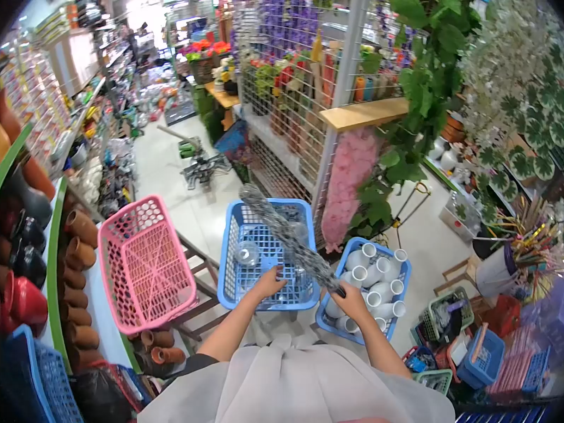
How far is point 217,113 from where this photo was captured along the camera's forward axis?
196.2cm

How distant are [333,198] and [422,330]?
1217mm

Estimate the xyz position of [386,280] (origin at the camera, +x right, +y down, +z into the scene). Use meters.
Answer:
(0.445, 0.295, 0.813)

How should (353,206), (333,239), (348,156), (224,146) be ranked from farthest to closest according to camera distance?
(224,146) → (333,239) → (353,206) → (348,156)

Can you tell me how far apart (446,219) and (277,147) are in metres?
1.72

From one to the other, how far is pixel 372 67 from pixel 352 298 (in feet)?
2.27

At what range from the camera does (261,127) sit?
47.76 inches

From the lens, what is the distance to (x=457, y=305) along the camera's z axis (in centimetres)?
95.0

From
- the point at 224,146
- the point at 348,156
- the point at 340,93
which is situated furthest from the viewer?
the point at 224,146

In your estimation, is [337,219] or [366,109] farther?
[337,219]

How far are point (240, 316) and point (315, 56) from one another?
2.463ft

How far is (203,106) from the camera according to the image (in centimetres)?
222.9

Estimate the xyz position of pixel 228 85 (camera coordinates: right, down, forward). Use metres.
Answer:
(-0.465, -1.072, 1.573)

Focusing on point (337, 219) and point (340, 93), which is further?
point (337, 219)

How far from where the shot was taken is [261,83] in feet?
3.10

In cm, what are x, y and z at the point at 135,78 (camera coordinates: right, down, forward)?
(-296.8, -265.8, 296.7)

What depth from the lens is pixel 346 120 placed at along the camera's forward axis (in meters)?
0.50

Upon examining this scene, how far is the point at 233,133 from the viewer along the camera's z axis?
1.37 meters

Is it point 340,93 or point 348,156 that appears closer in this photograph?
point 340,93

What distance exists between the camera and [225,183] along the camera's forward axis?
6.539ft

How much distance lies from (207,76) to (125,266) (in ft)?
5.61

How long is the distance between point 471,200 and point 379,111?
1.94 metres

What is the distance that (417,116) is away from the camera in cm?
50.0
